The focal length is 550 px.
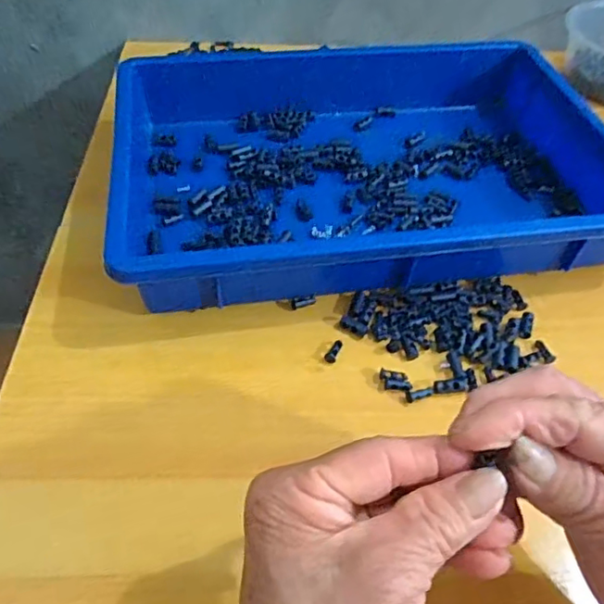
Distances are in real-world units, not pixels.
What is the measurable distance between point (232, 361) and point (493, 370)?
0.16 meters

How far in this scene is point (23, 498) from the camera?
0.918 ft

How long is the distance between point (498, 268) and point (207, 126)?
0.28 m

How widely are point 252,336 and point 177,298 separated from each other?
0.174 feet

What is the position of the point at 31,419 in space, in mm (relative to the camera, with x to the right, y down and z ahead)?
(-152, 66, 309)

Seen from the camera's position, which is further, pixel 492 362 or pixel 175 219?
pixel 175 219

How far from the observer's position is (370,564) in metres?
0.17

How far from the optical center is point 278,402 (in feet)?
1.06

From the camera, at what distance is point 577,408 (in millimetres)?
195

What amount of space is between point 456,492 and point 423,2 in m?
0.56

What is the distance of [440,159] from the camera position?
0.47 m

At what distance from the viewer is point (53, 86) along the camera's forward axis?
62.2 centimetres

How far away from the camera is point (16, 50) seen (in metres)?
0.60

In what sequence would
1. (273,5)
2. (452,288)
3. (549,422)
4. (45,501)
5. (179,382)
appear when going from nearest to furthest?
(549,422) → (45,501) → (179,382) → (452,288) → (273,5)

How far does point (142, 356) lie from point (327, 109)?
0.970 feet

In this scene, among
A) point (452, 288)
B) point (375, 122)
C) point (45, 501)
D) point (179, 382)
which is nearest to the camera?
point (45, 501)

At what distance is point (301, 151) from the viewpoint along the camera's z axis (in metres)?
0.46

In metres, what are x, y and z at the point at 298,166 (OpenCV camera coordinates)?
(-0.003, -0.111, 0.450)

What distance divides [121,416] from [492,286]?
0.26m

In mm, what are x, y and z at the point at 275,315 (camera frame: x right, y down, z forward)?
(-17, 9, 364)

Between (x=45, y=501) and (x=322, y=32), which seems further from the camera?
(x=322, y=32)

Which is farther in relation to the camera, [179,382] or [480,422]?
[179,382]

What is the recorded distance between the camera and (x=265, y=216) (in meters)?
0.41
